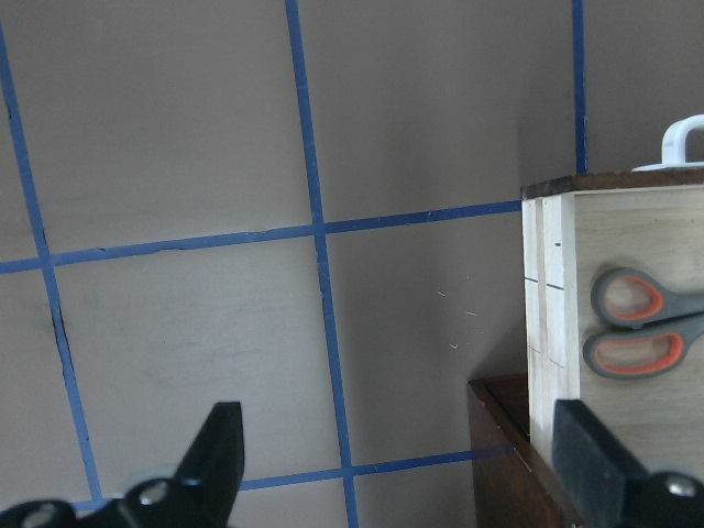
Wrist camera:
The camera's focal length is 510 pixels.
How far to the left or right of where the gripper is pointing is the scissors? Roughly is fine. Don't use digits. right eight inches
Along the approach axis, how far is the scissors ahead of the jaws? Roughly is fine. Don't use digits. eight inches
